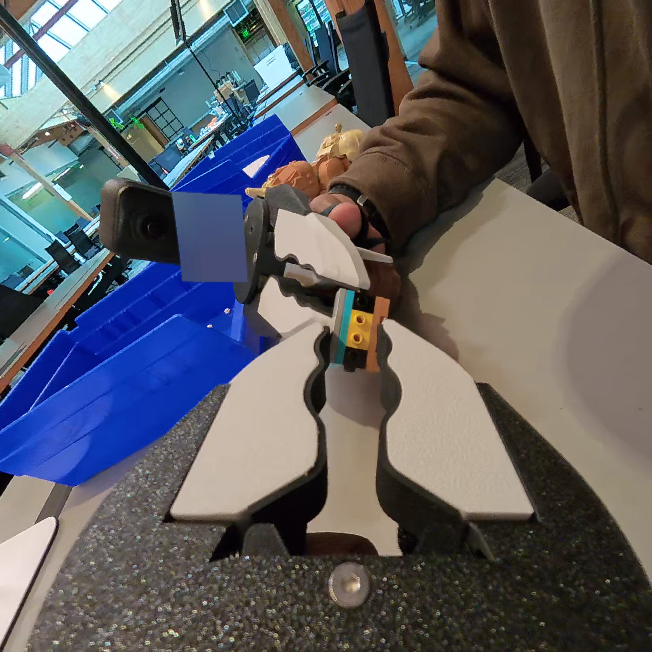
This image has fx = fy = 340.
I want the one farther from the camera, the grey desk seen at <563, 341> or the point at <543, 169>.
point at <543, 169>
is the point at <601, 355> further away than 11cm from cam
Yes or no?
Yes.
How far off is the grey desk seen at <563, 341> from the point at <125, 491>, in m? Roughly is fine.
0.22
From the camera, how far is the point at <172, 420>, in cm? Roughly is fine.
36
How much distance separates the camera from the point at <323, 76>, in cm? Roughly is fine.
382
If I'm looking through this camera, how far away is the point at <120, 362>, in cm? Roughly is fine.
30
